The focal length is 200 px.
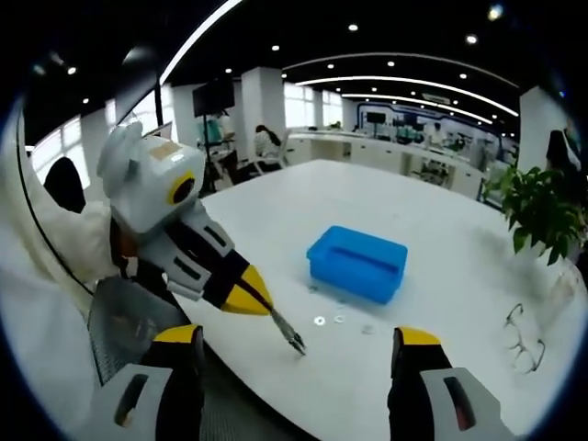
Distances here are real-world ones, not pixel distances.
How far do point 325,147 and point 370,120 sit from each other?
2387mm

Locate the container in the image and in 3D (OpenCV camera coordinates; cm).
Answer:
(358, 262), at (12.9, 5.2, 38.1)

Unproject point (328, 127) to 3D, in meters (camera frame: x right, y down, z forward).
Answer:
(0.967, -3.240, 5.053)

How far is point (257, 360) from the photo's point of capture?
0.224 metres

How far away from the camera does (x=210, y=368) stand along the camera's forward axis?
0.678 ft

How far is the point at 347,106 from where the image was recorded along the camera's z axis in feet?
17.437

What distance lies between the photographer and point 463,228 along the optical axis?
480mm

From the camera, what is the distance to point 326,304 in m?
0.303

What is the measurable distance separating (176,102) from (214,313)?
15.316ft

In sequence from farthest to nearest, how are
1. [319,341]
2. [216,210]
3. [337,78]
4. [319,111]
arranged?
[319,111] → [337,78] → [216,210] → [319,341]

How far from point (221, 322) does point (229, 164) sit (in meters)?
2.443

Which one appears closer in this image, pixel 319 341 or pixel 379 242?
pixel 319 341

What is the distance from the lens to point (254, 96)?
127.66 inches

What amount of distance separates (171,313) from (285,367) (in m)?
0.209

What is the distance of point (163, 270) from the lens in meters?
0.127

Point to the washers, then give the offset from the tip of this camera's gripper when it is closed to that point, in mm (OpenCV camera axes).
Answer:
(320, 321), offset (33, 68, 152)

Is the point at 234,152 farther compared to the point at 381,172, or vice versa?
the point at 234,152

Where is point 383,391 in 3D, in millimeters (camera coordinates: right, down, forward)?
(112, 198, 170)

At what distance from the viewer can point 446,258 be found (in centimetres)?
36.8
